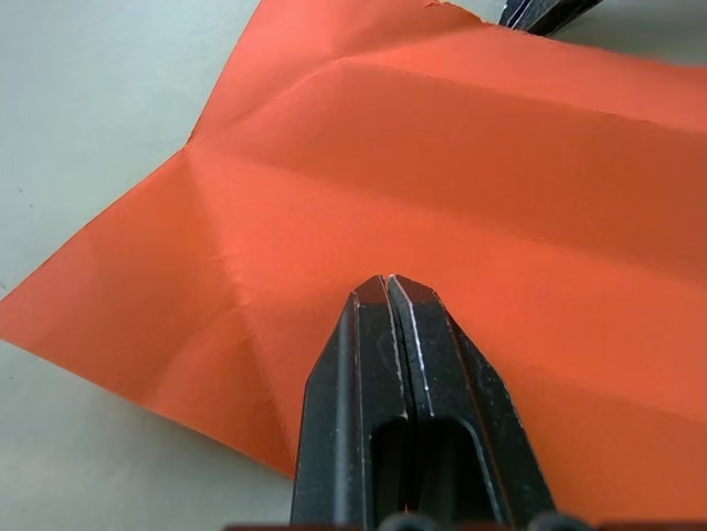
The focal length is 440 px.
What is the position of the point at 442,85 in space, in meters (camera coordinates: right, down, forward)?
(0.026, -0.052, 0.126)

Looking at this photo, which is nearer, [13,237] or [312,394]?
[312,394]

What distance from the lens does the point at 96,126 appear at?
14.5 cm

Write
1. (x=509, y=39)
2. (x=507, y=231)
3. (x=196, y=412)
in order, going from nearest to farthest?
(x=196, y=412) → (x=507, y=231) → (x=509, y=39)

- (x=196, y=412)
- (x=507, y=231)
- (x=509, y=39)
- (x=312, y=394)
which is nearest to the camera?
(x=312, y=394)

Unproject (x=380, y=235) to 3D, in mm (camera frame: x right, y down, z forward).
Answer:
(7, -7, 108)

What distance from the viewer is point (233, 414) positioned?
3.45 inches

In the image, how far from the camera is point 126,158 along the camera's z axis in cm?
13.7

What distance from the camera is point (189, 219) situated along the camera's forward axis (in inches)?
4.31

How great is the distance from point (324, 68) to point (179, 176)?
0.054 m

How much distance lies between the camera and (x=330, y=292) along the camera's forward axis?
100 mm

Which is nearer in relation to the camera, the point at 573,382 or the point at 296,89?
the point at 573,382

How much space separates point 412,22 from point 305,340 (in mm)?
113

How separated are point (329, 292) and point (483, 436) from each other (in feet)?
0.168

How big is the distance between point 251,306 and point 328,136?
5.5 centimetres

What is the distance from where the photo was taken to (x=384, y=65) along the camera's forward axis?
0.429 ft

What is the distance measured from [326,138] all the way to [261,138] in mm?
19

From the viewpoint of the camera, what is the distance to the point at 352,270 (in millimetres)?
103

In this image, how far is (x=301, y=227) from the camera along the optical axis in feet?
0.359

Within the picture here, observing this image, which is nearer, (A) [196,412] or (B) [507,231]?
(A) [196,412]

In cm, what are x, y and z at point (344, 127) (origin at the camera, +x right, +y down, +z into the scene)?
(-0.3, -3.9, 12.3)

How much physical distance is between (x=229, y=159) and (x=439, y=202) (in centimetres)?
5.9

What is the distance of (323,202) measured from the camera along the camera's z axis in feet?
0.373
